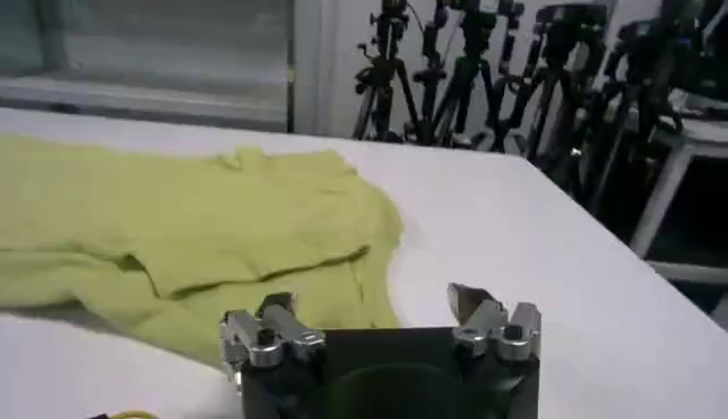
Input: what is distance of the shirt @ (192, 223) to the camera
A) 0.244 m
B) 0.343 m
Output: B
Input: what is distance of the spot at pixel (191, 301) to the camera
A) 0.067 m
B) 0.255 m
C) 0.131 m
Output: B
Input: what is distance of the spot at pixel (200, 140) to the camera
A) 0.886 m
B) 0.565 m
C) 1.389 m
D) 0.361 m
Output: B
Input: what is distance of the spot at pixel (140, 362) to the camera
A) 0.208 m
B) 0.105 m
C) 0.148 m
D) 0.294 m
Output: A
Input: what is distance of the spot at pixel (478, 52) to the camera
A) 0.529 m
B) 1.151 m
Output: B
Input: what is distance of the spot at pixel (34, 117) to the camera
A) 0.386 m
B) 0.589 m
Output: B
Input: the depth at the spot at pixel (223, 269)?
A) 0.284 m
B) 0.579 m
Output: A
